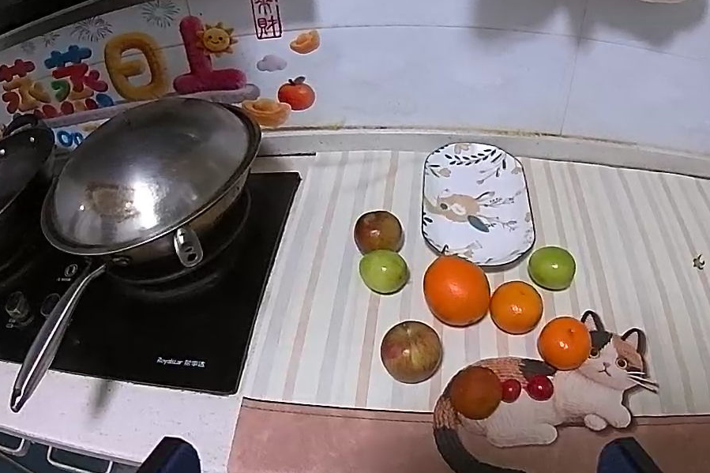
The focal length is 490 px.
Is the dark round fruit small enough across to fit a 32 millimetres opening?

No.

Calculate the distance from the cooktop located at (140, 307) to the dark round fruit located at (474, 392). Give it in millimetres.

The direct distance between the cooktop and the dark round fruit works out to 465 millimetres.

Given the cooktop and the dark round fruit, return the one farther from the camera.

Comparing the dark round fruit and the cooktop, the more distant object is the cooktop.

